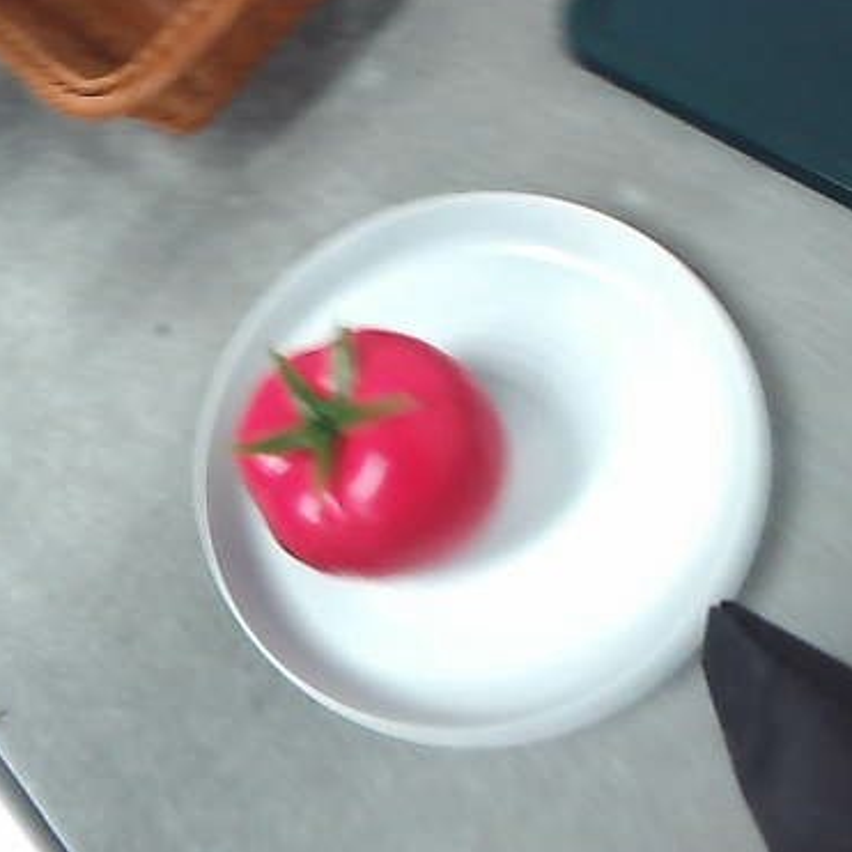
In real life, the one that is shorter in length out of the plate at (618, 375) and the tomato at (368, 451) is the tomato.
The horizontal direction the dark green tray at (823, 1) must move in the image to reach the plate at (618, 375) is left.
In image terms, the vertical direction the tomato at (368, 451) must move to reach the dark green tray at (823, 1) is up.
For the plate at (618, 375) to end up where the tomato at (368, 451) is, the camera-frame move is 8 centimeters to the left, 2 centimeters down and 5 centimeters back.
